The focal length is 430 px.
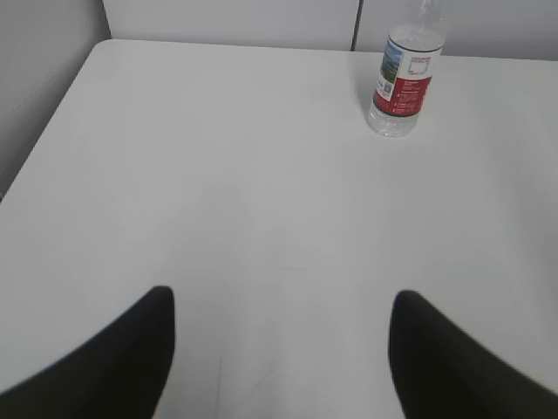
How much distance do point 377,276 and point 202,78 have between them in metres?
0.394

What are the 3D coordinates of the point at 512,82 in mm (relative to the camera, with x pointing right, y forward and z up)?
(354, 657, 171)

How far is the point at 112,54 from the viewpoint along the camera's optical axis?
2.202 ft

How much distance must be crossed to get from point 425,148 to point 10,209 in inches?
18.76

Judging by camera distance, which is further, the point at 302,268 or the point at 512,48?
the point at 512,48

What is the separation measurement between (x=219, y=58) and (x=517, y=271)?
506 mm

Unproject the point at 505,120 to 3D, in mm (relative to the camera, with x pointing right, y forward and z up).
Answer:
(307, 588, 102)

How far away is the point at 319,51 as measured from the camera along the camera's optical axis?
704mm

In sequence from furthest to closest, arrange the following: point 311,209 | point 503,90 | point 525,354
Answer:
point 503,90
point 311,209
point 525,354

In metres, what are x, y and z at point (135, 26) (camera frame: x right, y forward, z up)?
(-0.232, 0.699, 0.272)

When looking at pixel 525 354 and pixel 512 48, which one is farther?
pixel 512 48

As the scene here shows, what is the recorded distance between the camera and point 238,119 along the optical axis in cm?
57.0

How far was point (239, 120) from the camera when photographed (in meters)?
0.569

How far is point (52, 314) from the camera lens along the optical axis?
1.211 feet

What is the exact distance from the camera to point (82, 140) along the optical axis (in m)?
0.526

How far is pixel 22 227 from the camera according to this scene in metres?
0.431

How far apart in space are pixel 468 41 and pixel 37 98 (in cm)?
66.4

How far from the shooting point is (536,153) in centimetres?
54.1

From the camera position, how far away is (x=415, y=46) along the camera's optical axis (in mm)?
465

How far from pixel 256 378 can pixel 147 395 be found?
0.254 metres

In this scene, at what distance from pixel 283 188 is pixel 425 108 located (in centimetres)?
25.7

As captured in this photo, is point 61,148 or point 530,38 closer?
point 61,148

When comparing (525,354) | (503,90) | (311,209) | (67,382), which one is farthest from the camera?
(503,90)
